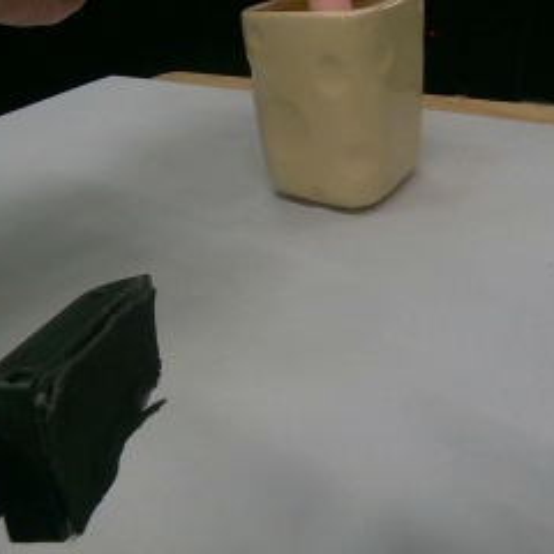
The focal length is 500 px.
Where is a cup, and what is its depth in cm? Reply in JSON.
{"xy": [335, 61], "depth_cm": 24.8}
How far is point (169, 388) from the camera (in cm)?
20.6
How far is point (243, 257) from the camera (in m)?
0.278
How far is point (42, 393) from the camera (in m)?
0.062
